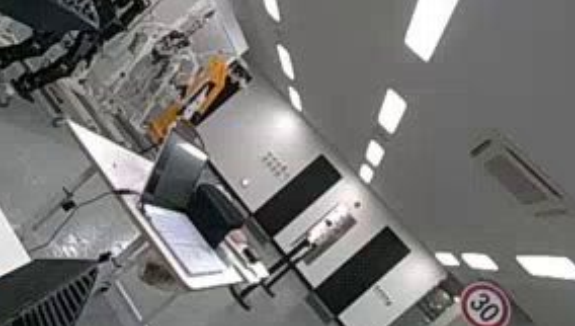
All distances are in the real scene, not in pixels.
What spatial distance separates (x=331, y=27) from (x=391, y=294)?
5431mm

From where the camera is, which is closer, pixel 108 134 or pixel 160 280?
pixel 160 280

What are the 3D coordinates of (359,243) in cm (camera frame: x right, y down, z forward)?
(129.3, 147.6, 825.9)

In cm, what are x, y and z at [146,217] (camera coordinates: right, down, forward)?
(-37.2, 14.3, 114.0)

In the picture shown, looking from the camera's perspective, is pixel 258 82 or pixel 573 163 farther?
pixel 258 82

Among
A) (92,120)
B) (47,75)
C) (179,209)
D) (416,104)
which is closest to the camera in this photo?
(179,209)

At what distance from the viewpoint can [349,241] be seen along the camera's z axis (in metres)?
8.22

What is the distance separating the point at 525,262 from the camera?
5.42 meters

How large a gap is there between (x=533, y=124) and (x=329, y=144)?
4812 millimetres

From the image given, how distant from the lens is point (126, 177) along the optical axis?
1.29m

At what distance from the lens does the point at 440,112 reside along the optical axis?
4.41 meters

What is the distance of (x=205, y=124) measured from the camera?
7.70m

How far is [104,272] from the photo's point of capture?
46.20 inches

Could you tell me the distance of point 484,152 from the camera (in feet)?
13.77

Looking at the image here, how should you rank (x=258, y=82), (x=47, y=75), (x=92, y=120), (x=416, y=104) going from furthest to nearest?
(x=258, y=82) > (x=416, y=104) > (x=92, y=120) > (x=47, y=75)

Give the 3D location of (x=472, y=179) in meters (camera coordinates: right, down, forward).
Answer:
(2.000, 0.169, 4.939)

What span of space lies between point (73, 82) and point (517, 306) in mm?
7204

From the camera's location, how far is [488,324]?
14.704ft

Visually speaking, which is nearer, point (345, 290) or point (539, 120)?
point (539, 120)

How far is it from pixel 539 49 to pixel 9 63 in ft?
11.52

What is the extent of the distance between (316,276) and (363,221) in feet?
4.30

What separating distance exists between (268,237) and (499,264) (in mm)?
3616

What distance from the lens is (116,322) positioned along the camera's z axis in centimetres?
208.8
